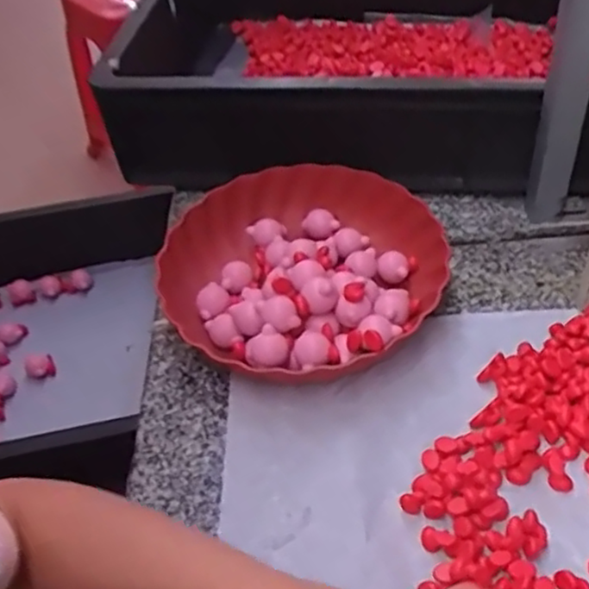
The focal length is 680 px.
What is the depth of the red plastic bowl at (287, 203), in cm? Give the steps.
Edges: (156, 273), (449, 273)
Actual size: about 25.8 cm
Size in pixels = 449 - 156 = 293 px
Distance from the camera = focal length * actual size / size in pixels = 680 * 25.8 / 293 = 59.9 cm
